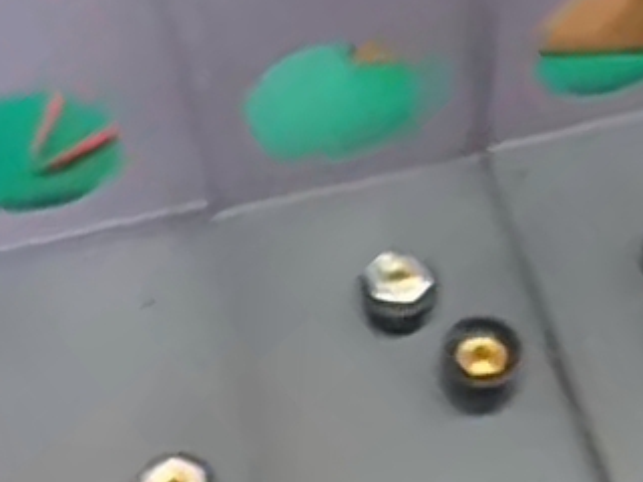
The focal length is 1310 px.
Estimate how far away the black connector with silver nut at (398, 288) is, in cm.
65.0
